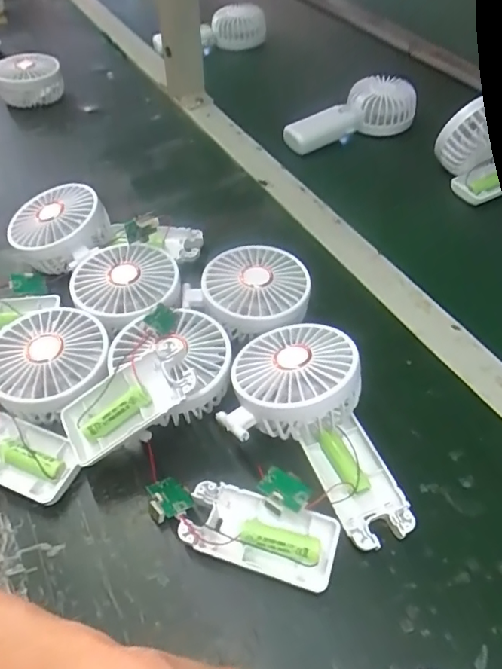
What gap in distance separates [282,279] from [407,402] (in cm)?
13.7

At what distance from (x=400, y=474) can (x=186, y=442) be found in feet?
0.492

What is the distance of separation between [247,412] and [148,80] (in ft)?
1.987

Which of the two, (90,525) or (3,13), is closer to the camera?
(90,525)

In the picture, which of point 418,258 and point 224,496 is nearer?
point 224,496

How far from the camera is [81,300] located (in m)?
0.411

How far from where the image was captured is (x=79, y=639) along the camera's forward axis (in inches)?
9.31

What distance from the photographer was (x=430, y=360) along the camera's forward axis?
16.46 inches

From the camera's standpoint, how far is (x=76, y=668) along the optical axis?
22.5 centimetres

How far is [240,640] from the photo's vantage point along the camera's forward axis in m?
0.291

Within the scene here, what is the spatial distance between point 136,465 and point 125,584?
8.2 cm

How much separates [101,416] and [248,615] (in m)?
0.148

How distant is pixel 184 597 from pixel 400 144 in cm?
59.0

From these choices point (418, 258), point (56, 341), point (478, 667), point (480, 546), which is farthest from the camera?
point (418, 258)

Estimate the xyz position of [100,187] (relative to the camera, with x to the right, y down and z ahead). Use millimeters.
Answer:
(-164, -159, 564)

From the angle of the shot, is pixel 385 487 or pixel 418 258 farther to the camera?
pixel 418 258

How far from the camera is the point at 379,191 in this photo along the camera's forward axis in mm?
673

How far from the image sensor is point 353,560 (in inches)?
12.42

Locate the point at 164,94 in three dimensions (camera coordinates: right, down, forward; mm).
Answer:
(-121, -338, 730)

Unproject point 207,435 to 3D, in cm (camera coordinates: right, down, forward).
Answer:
(-3.2, 7.4, 37.8)

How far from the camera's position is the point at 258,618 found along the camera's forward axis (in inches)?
11.68

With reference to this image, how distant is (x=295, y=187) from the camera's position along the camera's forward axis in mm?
592

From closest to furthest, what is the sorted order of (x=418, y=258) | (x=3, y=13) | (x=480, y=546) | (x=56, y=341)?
(x=480, y=546), (x=56, y=341), (x=418, y=258), (x=3, y=13)
